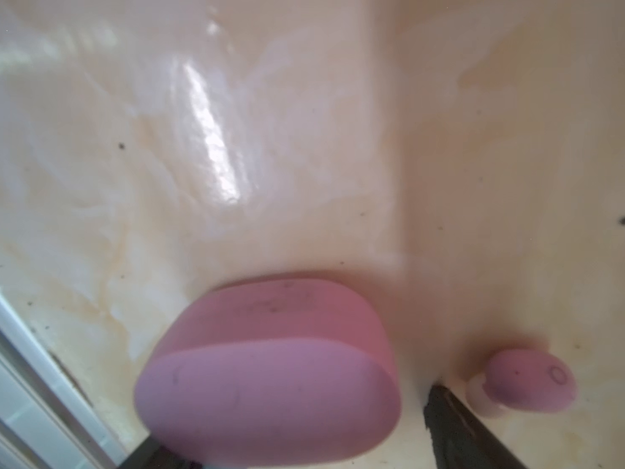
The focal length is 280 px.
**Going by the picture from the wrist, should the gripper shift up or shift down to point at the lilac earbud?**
up

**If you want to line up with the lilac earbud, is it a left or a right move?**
right

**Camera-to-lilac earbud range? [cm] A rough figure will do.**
8

